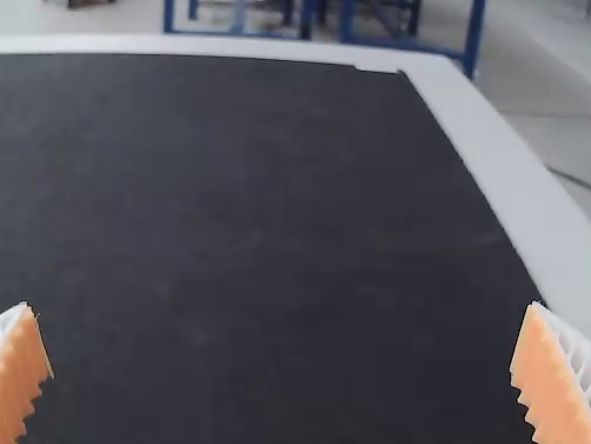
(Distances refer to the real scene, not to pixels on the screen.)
Straight-line distance, the point at 289,433 to the point at 351,386: 5 centimeters.
The camera is separated from the point at 479,120 by 80 centimeters.
Comparing how far the point at 289,433 and the point at 245,128 are from the camera, the nearer is the point at 289,433.
In the depth comparison of the point at 351,386 and the point at 164,57, the closer one is the point at 351,386.
In this image, the depth of the point at 199,209 is roughly 53 centimeters.
The depth of the point at 145,339 is 39 centimeters.
Measured point to point, the point at 164,57 and the point at 145,339 are 62 centimeters apart.
